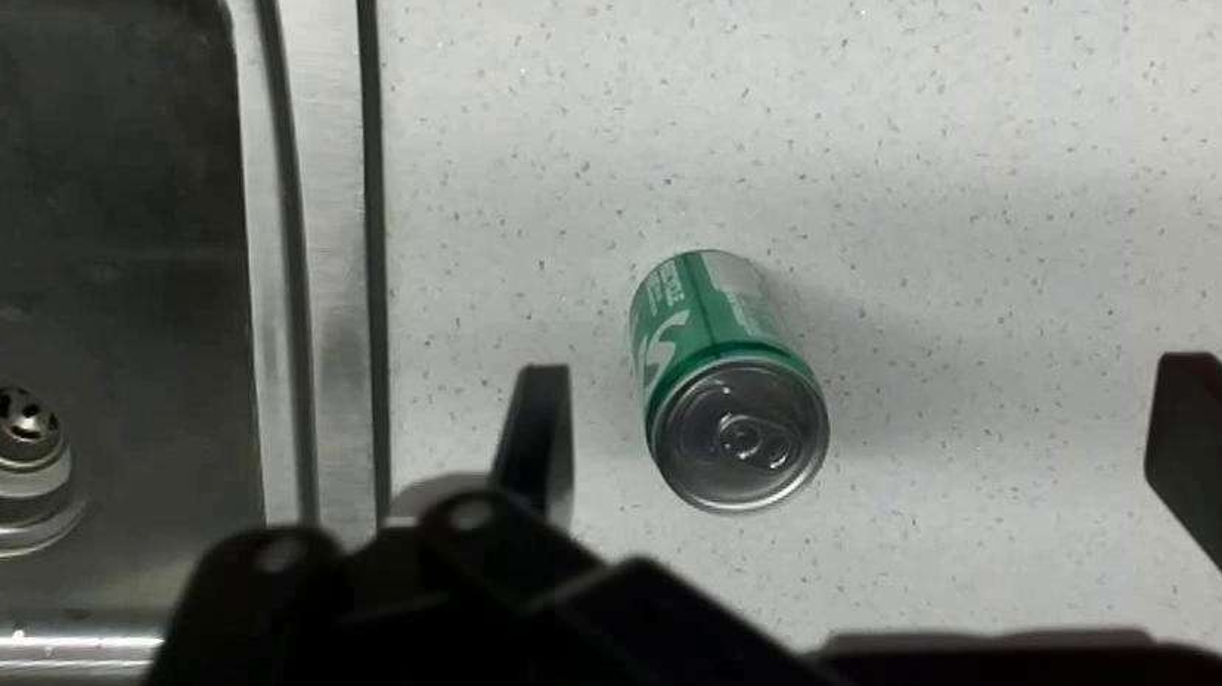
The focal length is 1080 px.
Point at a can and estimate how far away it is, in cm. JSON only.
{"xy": [725, 375], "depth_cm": 31.3}
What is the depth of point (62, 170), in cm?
50.7
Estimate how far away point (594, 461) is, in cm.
44.3
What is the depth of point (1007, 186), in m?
0.417
